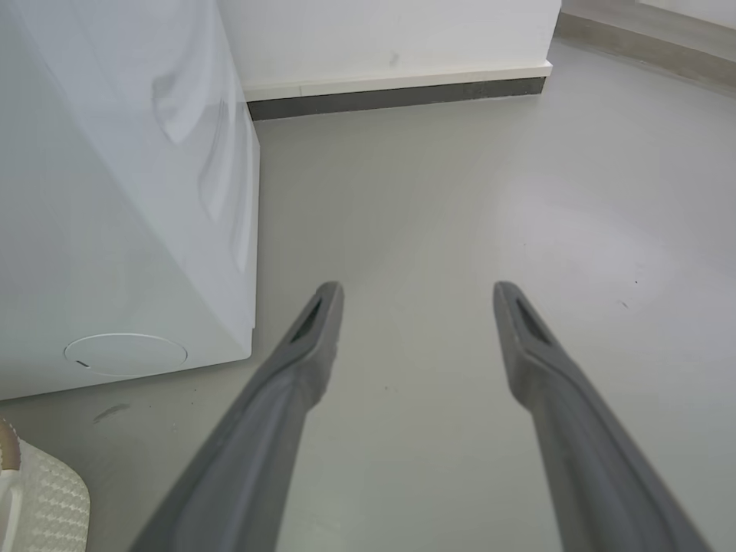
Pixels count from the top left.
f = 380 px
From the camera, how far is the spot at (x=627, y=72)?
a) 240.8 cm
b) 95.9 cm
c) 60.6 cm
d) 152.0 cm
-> b
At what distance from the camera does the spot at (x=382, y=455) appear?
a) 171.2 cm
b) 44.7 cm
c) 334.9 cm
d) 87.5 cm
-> b
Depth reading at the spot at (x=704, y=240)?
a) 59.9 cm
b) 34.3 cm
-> a
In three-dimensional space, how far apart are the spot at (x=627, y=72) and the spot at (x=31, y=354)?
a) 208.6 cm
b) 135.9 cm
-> b
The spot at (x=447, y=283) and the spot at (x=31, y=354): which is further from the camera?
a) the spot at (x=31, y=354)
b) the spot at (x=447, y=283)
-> b
